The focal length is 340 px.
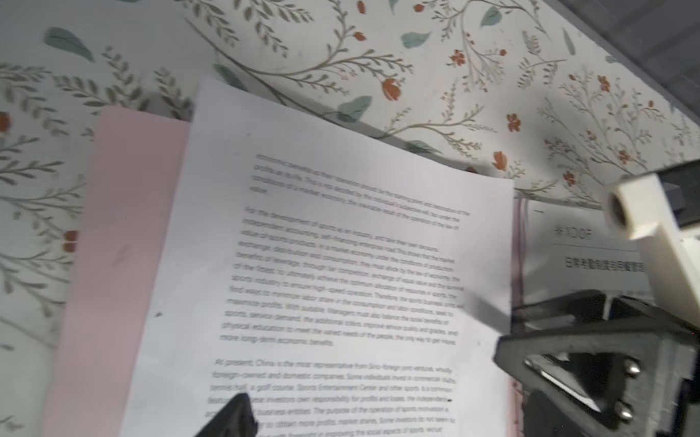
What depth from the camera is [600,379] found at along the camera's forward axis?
0.180m

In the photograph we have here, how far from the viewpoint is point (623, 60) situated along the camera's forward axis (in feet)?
1.246

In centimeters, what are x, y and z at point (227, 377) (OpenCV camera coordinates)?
(-6.4, 7.8, 19.0)

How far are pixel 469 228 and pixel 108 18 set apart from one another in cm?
25.3

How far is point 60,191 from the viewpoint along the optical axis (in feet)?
0.604

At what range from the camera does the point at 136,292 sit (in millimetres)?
185

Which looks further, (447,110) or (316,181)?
(447,110)

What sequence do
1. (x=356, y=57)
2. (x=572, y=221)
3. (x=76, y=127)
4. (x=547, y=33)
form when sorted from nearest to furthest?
(x=76, y=127) < (x=356, y=57) < (x=572, y=221) < (x=547, y=33)

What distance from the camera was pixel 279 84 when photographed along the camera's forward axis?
22.7 cm

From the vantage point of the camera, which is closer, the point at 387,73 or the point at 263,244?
the point at 263,244

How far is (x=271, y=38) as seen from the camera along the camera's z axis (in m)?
0.231

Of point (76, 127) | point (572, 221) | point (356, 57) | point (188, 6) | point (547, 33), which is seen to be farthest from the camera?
point (547, 33)

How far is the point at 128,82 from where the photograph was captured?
0.201m

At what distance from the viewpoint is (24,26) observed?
19.2 cm

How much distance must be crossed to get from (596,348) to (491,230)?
0.360 feet

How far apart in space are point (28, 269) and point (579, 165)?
391mm

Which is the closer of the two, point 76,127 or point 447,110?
point 76,127

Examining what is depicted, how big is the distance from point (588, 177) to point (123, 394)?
375mm

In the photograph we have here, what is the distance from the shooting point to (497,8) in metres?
0.302

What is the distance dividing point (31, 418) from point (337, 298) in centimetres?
14.4

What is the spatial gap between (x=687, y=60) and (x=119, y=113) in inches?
22.31

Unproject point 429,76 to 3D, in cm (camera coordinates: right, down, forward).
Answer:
(6.4, -10.5, 26.5)

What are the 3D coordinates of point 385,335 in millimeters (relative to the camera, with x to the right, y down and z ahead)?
(24, 70, 218)
